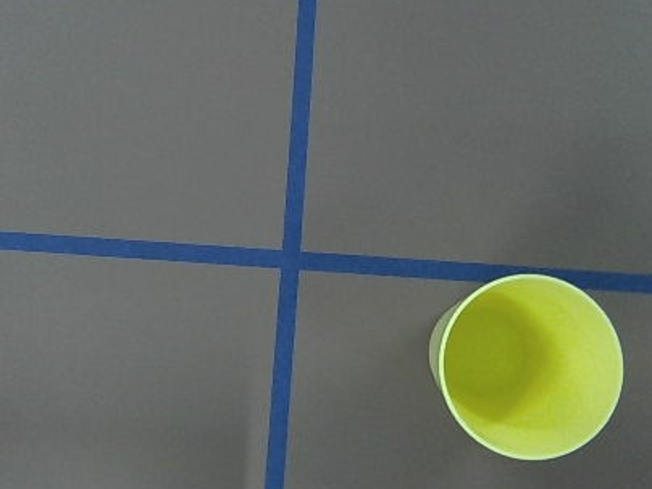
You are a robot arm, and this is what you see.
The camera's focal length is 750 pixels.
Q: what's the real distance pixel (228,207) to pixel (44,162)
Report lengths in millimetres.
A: It's about 106mm.
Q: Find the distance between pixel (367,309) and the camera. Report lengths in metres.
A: Depth: 0.407m.
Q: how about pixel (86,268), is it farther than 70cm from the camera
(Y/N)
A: N.
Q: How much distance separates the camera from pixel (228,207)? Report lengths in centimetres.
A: About 40.7cm.
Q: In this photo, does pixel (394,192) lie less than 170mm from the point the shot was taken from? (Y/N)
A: N.
